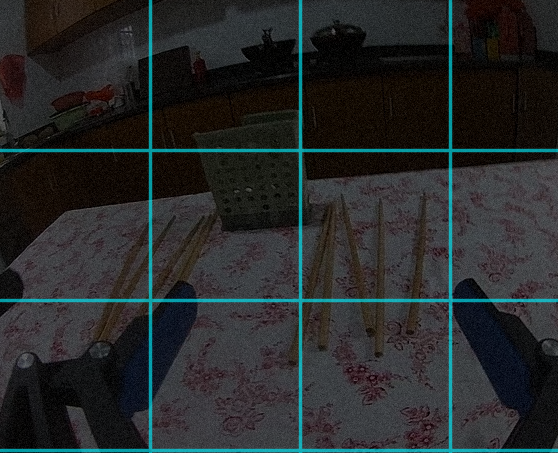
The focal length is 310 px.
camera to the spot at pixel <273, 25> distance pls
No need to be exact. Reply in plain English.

Close to 1704 mm.

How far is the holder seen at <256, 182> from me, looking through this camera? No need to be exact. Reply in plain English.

Around 398 mm.

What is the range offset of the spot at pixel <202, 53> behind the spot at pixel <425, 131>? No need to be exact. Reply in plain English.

Roughly 424 mm.

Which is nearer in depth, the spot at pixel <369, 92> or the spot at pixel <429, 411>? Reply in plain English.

The spot at pixel <429, 411> is in front.

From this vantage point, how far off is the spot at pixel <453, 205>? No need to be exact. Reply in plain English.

It's about 391 mm away.

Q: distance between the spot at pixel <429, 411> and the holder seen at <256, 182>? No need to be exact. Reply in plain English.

~323 mm

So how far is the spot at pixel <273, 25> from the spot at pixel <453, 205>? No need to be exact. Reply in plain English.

1850 mm or so.

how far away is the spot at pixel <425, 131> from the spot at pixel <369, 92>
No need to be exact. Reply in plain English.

I get 362 mm.

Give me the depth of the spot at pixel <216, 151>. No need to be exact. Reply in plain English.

The camera is 379 mm from the spot at pixel <216, 151>.

